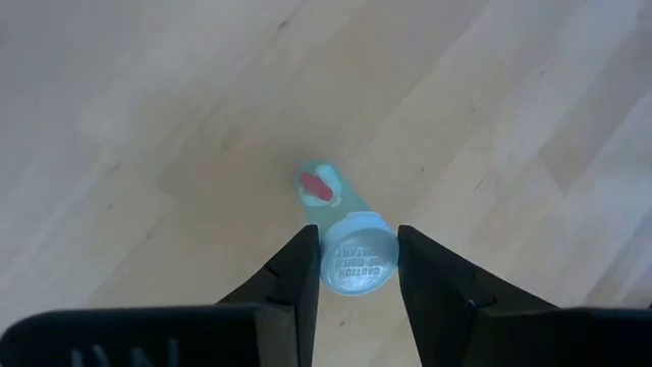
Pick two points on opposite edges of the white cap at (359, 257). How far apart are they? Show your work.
True size ≈ 2.6 cm
Edge pixels: (359, 212), (359, 294)
Size in the image = 294 - 212 = 82 px
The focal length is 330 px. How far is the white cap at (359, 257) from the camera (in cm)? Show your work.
Depth = focal length * true size / size in the image = 330 * 2.6 / 82 = 10.5 cm
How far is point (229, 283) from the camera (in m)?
0.154
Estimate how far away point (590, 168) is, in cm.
23.8
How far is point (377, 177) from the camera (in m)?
0.173
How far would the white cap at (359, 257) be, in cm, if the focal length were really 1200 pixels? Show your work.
Depth = focal length * true size / size in the image = 1200 * 2.6 / 82 = 38.0 cm
